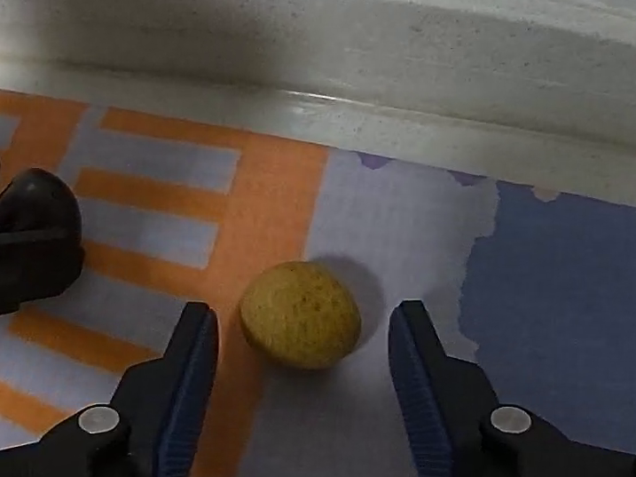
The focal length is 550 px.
the small yellow fruit @ (296, 313), width
2.7 centimeters
At what distance from the camera does the small yellow fruit @ (296, 313) appear?
11.8 centimeters
